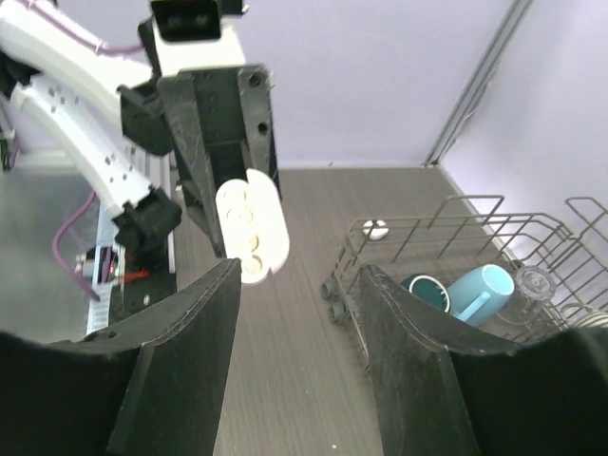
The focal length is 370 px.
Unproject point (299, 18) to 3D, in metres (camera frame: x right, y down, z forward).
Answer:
(-0.011, -0.398, 0.704)

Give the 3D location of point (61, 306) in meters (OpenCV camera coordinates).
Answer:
(-0.365, 0.118, 0.551)

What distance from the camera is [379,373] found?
0.368 ft

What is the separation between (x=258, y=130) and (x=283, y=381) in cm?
41.4

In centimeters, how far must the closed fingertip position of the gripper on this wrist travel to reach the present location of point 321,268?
55.8

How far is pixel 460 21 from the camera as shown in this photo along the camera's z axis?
0.79m

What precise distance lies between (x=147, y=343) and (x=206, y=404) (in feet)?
0.14

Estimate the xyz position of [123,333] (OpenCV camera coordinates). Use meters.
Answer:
(-0.037, 0.022, 0.075)

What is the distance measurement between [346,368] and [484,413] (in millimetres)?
562

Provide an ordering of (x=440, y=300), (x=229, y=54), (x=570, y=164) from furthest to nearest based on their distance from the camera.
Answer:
(x=570, y=164), (x=440, y=300), (x=229, y=54)

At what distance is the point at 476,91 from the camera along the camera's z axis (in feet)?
3.00

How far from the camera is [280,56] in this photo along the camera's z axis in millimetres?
752

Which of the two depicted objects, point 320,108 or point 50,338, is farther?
point 320,108

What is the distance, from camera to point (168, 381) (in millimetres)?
74

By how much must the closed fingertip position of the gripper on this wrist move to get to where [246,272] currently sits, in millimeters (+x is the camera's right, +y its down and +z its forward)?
(-31, 7, 63)

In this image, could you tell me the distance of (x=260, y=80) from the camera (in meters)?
0.25

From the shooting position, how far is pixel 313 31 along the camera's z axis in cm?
73.0

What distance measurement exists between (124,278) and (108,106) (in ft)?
1.00

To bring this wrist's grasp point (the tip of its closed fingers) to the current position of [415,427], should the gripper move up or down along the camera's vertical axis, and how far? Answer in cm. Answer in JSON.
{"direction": "down", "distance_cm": 2.4}

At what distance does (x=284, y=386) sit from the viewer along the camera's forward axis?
0.54 meters

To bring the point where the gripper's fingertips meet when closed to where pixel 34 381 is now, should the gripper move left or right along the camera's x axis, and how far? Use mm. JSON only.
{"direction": "left", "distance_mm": 28}

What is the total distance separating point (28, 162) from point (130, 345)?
846mm

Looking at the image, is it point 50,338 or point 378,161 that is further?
point 378,161

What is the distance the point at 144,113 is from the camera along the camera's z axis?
1.181ft

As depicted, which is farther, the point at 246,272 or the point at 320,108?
the point at 320,108

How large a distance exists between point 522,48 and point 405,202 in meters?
0.42

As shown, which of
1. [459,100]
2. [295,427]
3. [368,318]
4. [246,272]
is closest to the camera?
[368,318]
